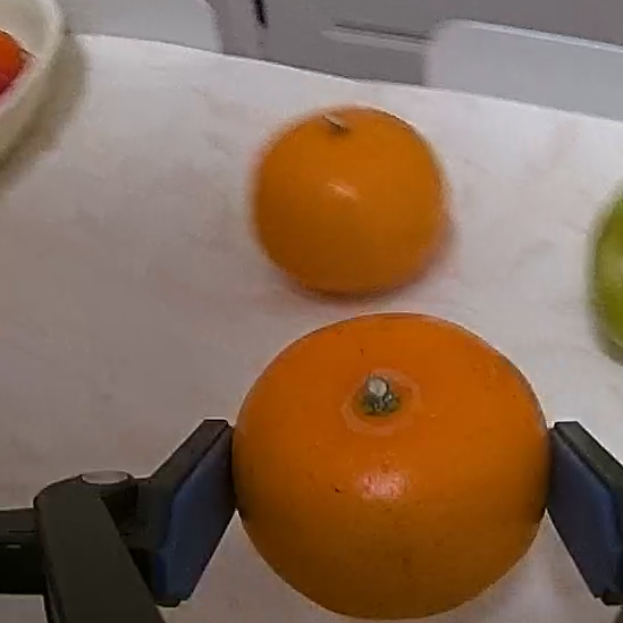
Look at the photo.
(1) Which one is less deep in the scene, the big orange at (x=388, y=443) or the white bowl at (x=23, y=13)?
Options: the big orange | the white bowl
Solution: the big orange
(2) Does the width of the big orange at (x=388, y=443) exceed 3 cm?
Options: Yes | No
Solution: Yes
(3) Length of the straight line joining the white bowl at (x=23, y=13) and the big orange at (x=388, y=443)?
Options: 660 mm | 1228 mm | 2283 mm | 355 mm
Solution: 355 mm
